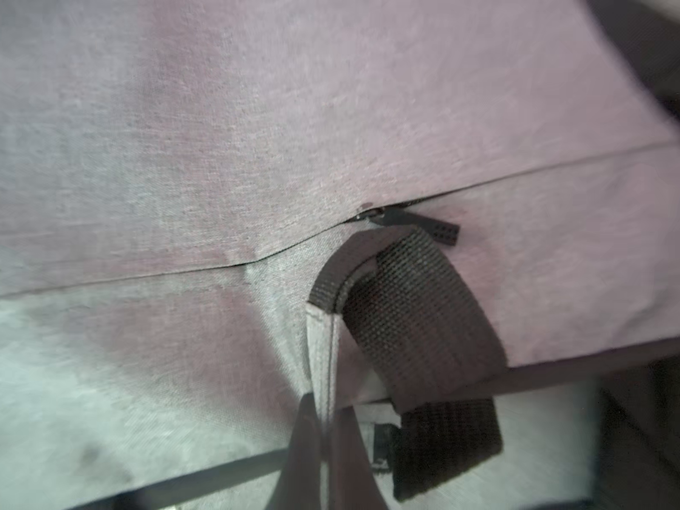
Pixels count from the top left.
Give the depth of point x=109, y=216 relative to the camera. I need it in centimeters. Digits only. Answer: 9.4
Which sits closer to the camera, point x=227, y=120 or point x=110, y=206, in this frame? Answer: point x=110, y=206
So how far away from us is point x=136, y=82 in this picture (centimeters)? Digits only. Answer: 11.1
